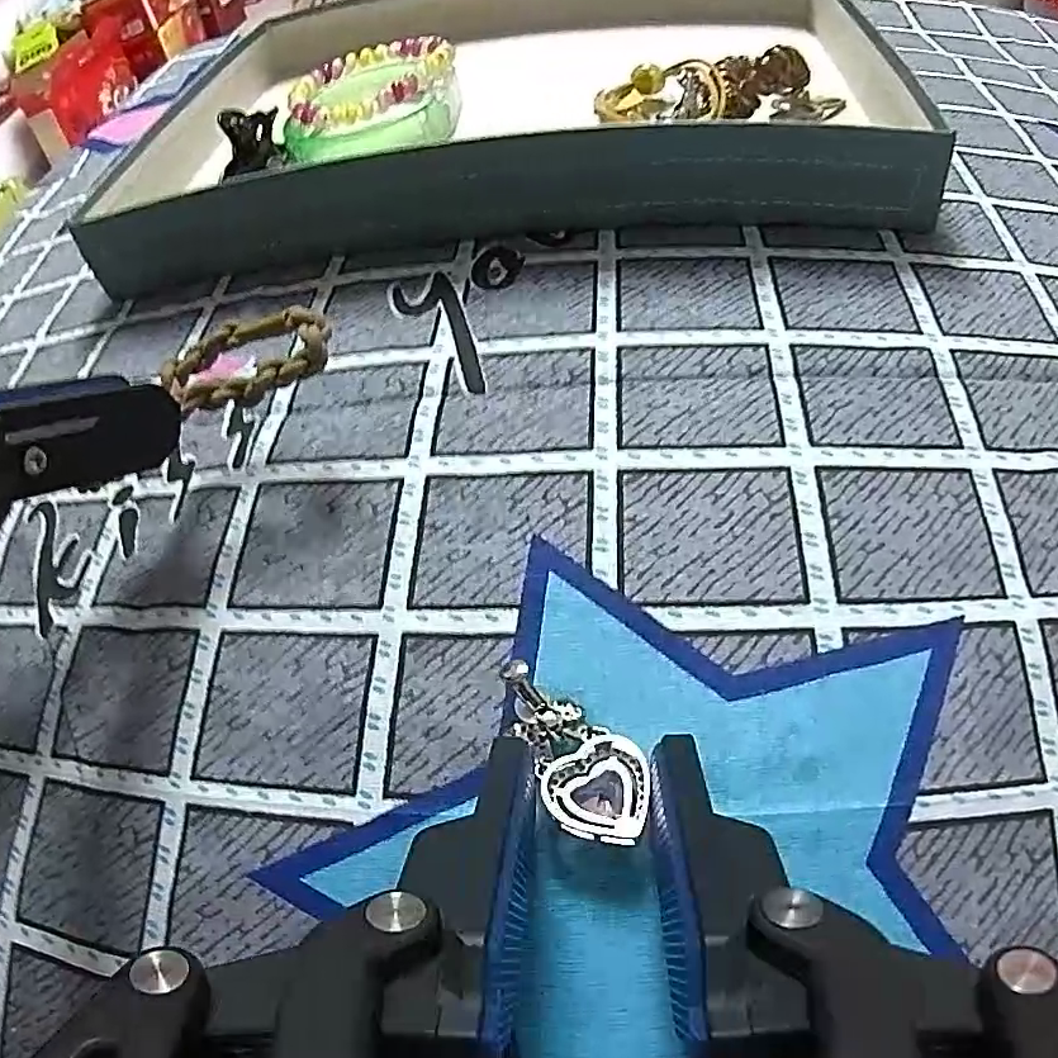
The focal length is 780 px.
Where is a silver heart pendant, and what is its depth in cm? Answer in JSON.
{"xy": [596, 791], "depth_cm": 12.5}
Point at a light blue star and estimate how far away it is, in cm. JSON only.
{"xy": [814, 752], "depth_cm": 13.4}
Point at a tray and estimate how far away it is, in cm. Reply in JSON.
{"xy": [540, 37], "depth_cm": 32.0}
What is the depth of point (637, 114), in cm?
25.1
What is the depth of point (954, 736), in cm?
13.2
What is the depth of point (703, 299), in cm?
20.0
